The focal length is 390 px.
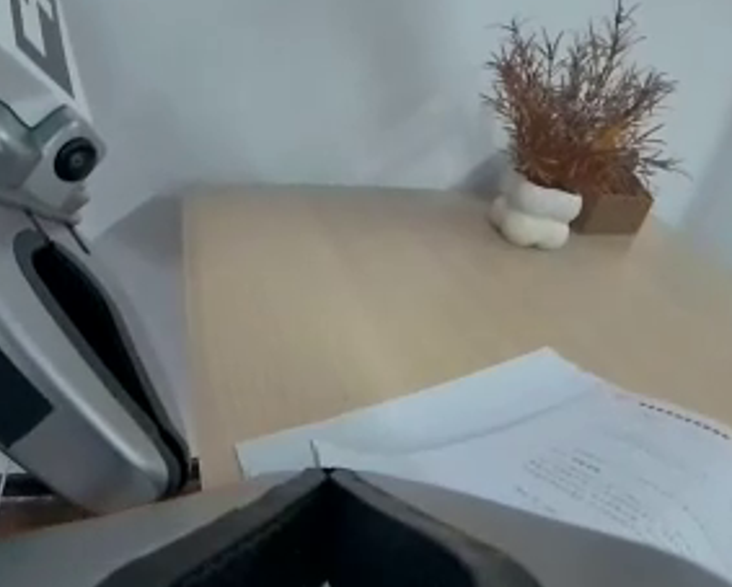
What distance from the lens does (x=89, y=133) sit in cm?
11.4

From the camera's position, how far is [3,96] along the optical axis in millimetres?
81

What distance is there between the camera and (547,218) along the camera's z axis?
0.452m

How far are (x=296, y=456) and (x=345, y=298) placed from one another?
15.0 centimetres

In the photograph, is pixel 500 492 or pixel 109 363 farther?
pixel 500 492

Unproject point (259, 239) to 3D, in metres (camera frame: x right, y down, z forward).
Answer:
(-0.103, -0.053, 0.370)

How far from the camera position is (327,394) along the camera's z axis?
0.772 ft

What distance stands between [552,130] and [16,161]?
1.503 ft

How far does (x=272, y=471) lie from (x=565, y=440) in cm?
16.3

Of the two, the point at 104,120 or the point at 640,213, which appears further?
the point at 640,213

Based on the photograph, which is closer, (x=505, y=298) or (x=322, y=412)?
(x=322, y=412)

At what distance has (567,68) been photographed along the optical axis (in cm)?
38.2

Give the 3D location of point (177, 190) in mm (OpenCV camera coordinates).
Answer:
(-238, -131, 451)

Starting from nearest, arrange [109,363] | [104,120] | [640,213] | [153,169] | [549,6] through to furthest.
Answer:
[109,363] < [104,120] < [153,169] < [549,6] < [640,213]

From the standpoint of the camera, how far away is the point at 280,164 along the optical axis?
19.24 inches

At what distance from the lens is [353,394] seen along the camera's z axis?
240 mm

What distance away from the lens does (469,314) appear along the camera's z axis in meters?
0.336

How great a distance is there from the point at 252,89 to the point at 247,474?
419 mm

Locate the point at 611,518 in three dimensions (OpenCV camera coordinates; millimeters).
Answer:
(107, 97, 143)

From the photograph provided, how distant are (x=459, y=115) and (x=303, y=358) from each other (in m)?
0.464

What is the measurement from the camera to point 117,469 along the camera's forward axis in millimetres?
81

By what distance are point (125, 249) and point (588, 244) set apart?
657 mm

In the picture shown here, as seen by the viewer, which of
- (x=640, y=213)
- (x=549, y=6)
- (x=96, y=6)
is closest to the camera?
(x=96, y=6)
